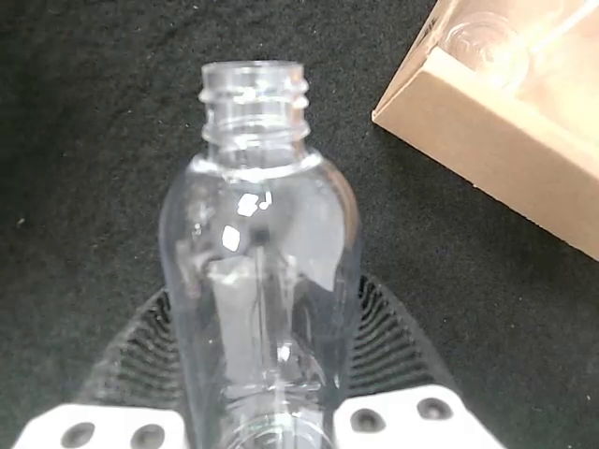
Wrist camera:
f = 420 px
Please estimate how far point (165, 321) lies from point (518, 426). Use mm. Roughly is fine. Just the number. 155
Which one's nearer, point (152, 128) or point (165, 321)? point (165, 321)
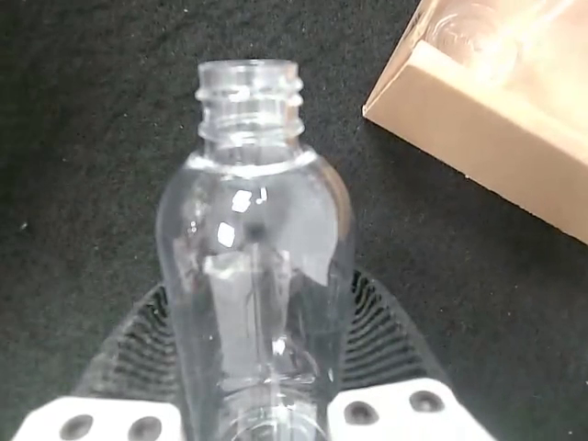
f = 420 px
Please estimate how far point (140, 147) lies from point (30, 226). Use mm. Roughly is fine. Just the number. 51
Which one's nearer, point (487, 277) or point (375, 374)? point (375, 374)
